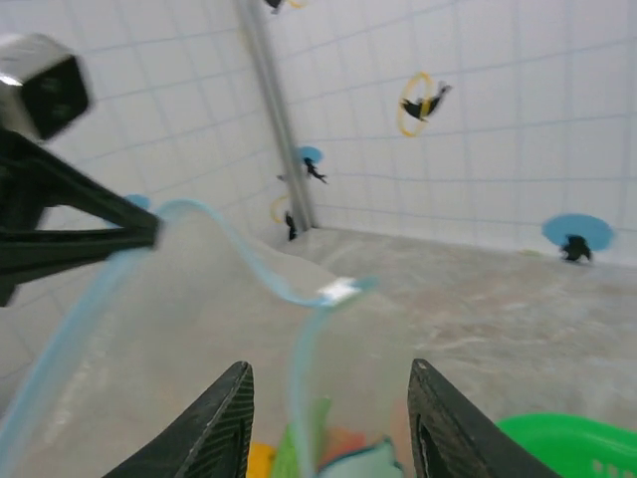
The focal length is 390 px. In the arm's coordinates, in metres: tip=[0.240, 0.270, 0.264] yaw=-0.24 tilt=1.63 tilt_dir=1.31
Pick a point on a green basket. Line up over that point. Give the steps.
Green basket: at (580, 447)
Spot straight below the gripper: below the image
Gap right in the image ≈ 0.111 m
Gap up in the image ≈ 0.090 m
Image right, in the arm's axes = (cos(yaw), sin(yaw)) = (cos(-0.24), sin(-0.24)) = (0.971, -0.238)
Image up, in the arm's axes = (-sin(yaw), cos(yaw)) = (0.238, 0.971)
Move = gap right · image right + gap up · image up = 0.111 · (0.971, -0.238) + 0.090 · (0.238, 0.971) = (0.129, 0.061) m
New position = tip + move = (0.240, 0.270) + (0.129, 0.061) = (0.369, 0.331) m
Distance to move = √(0.129² + 0.061²) = 0.143 m
Already lined up (within 0.02 m)? 0.143 ≥ 0.02, so no
